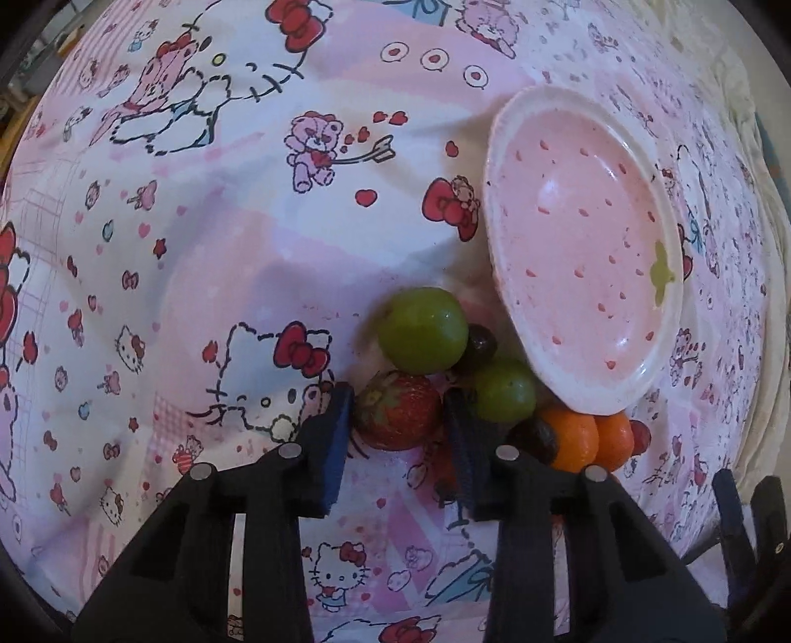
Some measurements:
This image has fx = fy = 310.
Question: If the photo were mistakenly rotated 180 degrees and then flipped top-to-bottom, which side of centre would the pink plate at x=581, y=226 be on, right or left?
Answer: left

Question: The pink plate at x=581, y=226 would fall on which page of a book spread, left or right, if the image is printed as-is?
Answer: right

